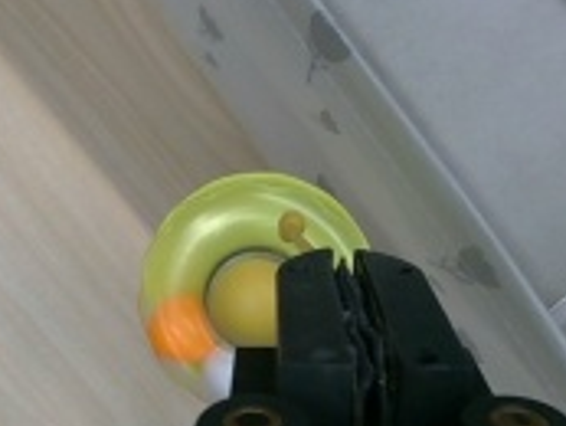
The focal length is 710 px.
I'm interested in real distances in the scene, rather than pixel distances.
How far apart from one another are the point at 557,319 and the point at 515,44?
17.4cm

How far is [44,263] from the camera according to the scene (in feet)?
1.331

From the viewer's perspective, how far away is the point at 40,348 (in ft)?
1.318

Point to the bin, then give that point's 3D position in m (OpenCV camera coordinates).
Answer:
(505, 54), at (0.139, -0.098, 0.453)

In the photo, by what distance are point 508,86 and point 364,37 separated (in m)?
0.096

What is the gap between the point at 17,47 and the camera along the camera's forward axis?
413mm

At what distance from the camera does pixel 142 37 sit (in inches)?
16.68

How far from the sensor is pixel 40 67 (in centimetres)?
41.4

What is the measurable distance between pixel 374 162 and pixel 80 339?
0.737 feet

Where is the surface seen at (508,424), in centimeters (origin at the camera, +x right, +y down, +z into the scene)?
(2.4, 2.2, 7.3)

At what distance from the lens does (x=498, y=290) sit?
9.85 inches

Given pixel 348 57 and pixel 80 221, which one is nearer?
pixel 348 57

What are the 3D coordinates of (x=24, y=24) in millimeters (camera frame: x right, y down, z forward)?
(-148, -107, 414)

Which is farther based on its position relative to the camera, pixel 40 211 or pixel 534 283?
pixel 534 283

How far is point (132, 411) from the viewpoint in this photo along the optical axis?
0.407 metres

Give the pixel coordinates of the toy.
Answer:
(243, 257)

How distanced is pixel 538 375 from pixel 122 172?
0.842 ft

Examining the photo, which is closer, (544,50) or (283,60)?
(283,60)

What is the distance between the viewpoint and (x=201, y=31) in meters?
0.356
